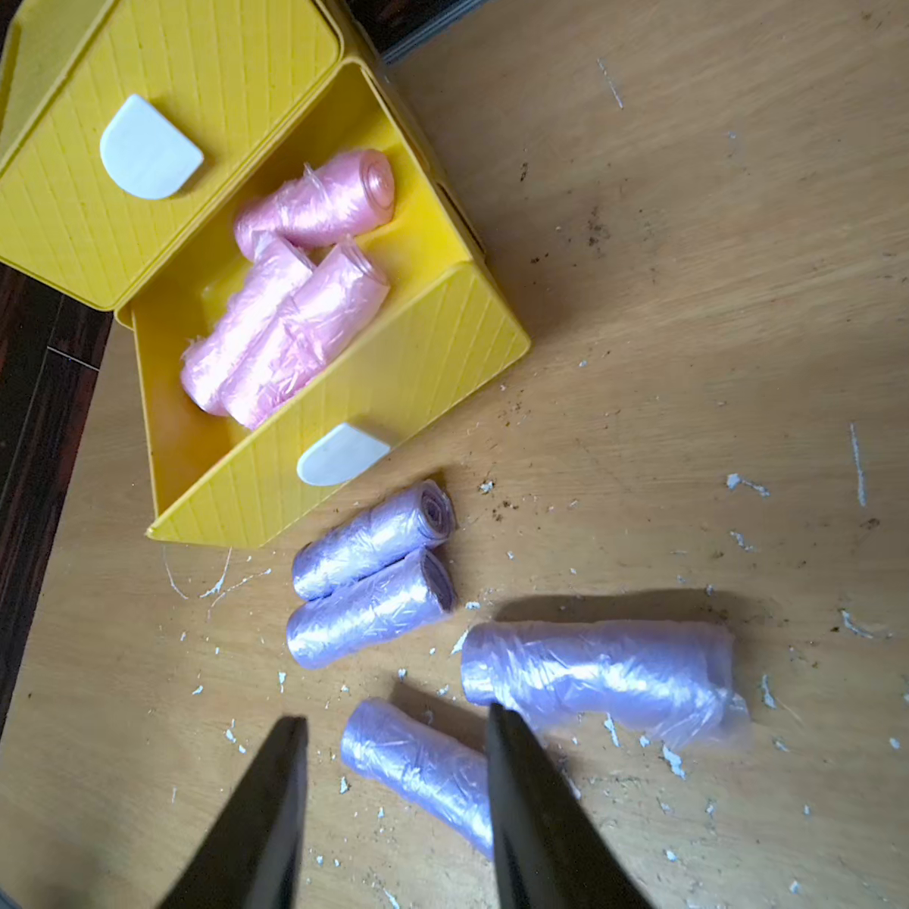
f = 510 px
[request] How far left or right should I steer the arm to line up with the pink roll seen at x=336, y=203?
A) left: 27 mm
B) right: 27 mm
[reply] A
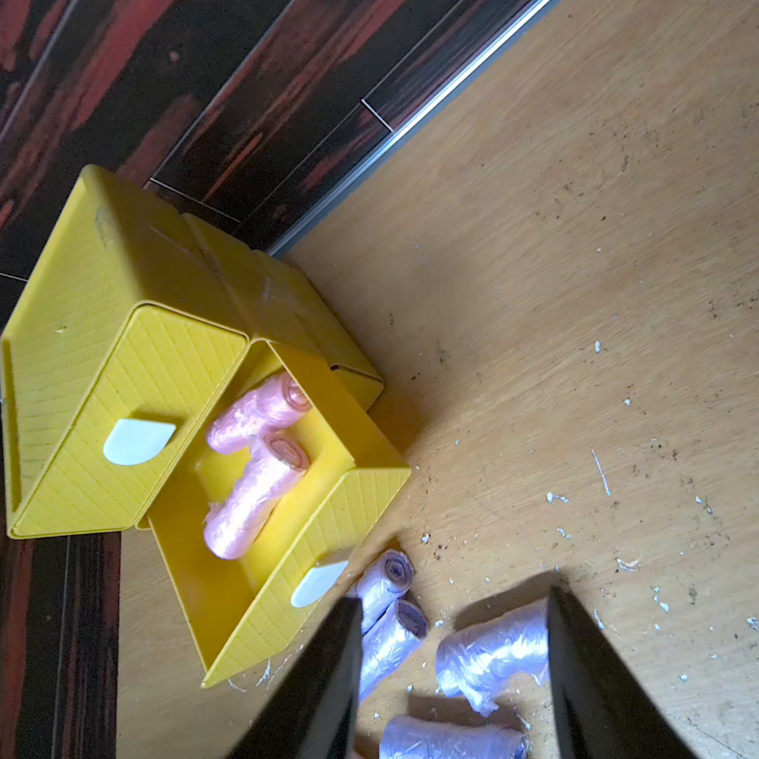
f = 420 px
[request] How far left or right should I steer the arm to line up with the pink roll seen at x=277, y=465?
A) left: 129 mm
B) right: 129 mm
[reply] A
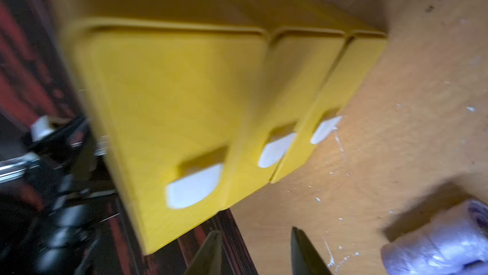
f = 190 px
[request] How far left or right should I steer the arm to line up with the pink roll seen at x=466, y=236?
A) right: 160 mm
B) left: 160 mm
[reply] A
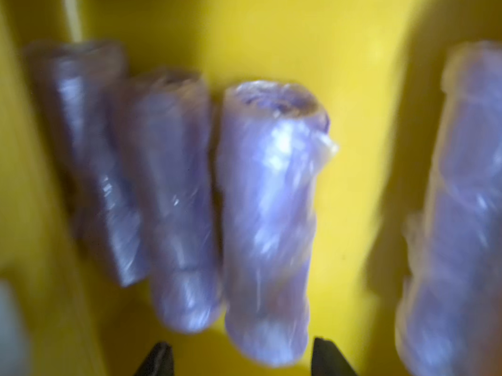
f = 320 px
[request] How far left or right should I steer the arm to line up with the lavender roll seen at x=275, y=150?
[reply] Right: 10 mm.
